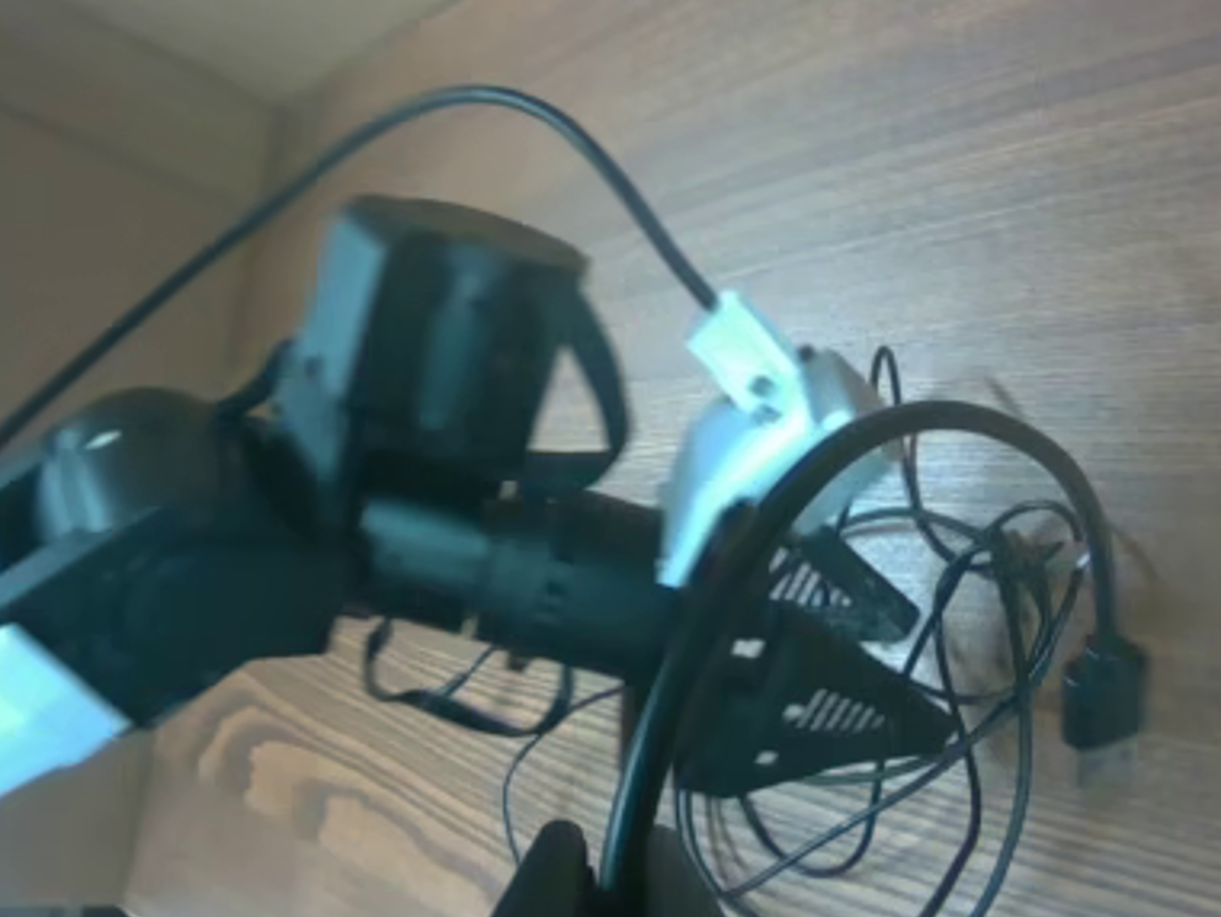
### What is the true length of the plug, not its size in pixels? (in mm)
Probably 47 millimeters.

